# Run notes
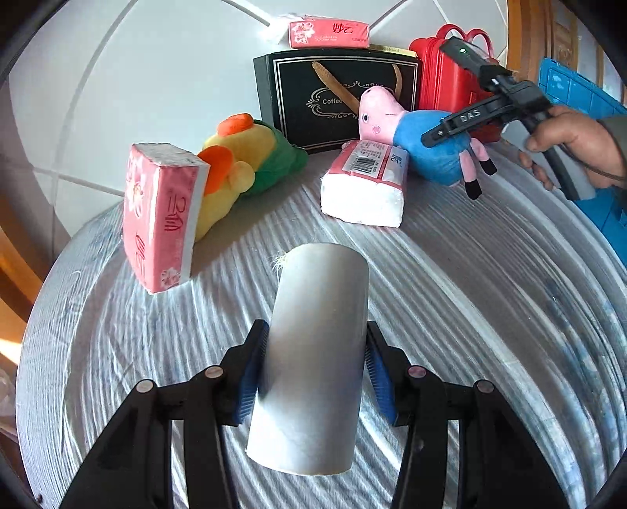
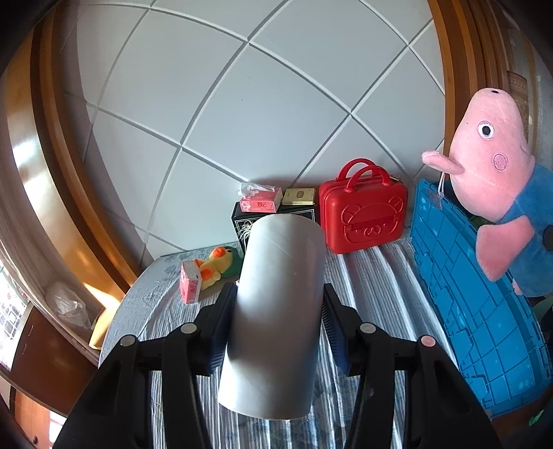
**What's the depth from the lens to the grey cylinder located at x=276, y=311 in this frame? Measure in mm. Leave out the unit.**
91

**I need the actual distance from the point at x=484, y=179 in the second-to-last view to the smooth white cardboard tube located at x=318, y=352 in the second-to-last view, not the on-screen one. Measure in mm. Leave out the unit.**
400

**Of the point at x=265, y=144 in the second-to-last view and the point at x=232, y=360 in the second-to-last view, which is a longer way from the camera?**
point at x=265, y=144 in the second-to-last view

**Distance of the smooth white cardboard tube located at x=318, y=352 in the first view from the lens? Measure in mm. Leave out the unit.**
88

